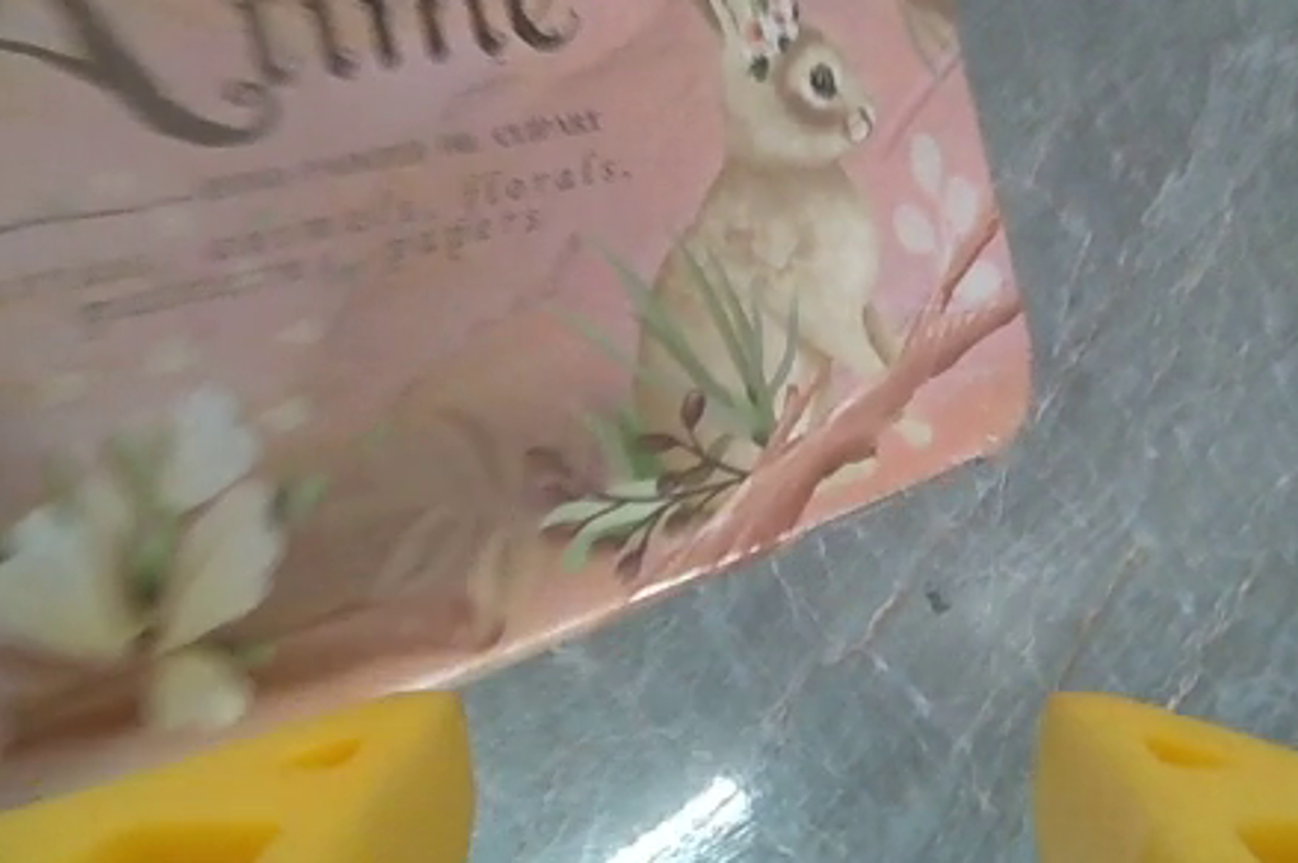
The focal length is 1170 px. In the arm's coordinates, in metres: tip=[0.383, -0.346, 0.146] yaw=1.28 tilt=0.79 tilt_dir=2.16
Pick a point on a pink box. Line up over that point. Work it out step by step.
Pink box: pixel (252, 196)
Going straight down, the gripper lands at: (539, 668)
Offset right in the picture ≈ -0.032 m
Offset up in the picture ≈ 0.051 m
Picture right, in the arm's axes = (cos(yaw), sin(yaw)) = (cos(1.28), sin(1.28)) = (0.287, 0.958)
Picture up, in the arm's axes = (-sin(yaw), cos(yaw)) = (-0.958, 0.287)
Move = offset right * picture right + offset up * picture up = -0.032 * (0.287, 0.958) + 0.051 * (-0.958, 0.287) = (-0.058, -0.016) m
Target = tip + move = (0.383, -0.346) + (-0.058, -0.016) = (0.325, -0.362) m
Length of the move = sqrt((-0.058)^2 + (-0.016)^2) = 0.060 m
Lined up before the move (within 0.02 m)? 0.060 >= 0.02, so no
